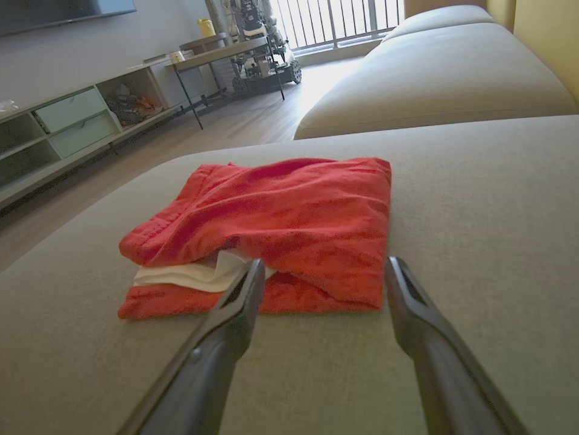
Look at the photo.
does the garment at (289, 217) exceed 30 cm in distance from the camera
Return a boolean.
false
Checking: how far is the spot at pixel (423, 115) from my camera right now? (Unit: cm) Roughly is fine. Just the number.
55
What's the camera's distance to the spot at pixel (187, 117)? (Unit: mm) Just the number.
2901
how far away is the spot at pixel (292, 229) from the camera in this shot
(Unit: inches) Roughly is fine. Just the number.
7
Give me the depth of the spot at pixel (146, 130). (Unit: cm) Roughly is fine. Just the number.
276
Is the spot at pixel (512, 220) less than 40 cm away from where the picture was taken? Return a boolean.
true
